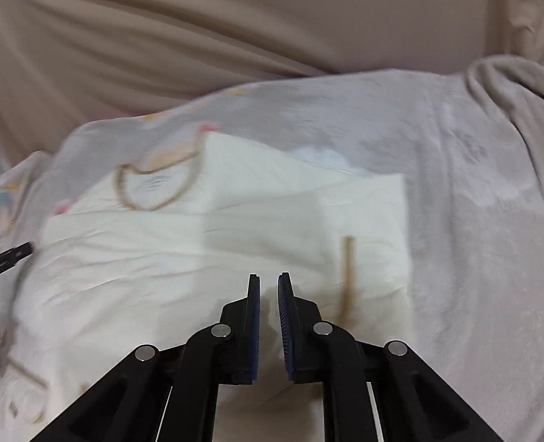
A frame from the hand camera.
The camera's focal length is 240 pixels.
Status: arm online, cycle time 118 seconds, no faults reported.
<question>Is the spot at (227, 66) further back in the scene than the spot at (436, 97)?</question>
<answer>yes</answer>
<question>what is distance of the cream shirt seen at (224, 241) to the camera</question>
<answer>8.6 inches</answer>
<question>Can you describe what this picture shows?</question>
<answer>A black two-fingered gripper is held over a white garment with tan trim, which is spread out on a pale grey patterned cloth with a beige surface behind it.</answer>
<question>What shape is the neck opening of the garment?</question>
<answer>Rounded, like a curve</answer>
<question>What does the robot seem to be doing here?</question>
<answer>Handling or folding a garment</answer>
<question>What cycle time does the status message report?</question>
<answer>118 seconds</answer>
